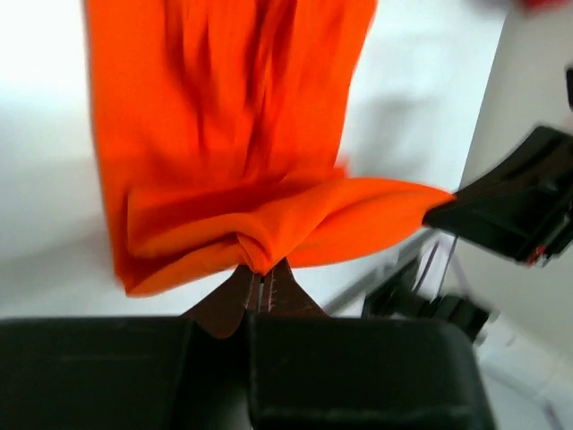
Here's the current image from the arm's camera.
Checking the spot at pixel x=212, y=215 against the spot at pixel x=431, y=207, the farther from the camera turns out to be the spot at pixel x=431, y=207.
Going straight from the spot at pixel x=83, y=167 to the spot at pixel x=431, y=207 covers 245 millimeters.
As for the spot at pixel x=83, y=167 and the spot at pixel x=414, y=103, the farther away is the spot at pixel x=414, y=103.
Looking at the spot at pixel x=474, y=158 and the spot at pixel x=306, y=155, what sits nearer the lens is the spot at pixel x=306, y=155.
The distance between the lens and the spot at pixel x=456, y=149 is 600 millimeters.
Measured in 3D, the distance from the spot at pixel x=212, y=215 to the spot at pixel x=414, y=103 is 320 millimeters.
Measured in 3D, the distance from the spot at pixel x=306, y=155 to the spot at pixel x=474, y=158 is 540 millimeters.
